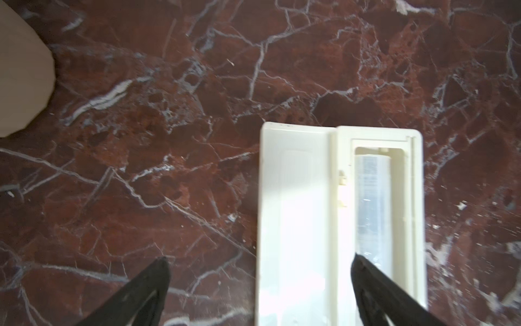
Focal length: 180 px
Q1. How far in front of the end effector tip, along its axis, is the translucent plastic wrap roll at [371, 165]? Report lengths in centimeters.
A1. 10.5 cm

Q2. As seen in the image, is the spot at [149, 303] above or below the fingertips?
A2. below

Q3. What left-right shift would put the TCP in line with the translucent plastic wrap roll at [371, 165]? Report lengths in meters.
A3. 0.116 m to the right

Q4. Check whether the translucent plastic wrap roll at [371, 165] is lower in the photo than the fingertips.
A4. no

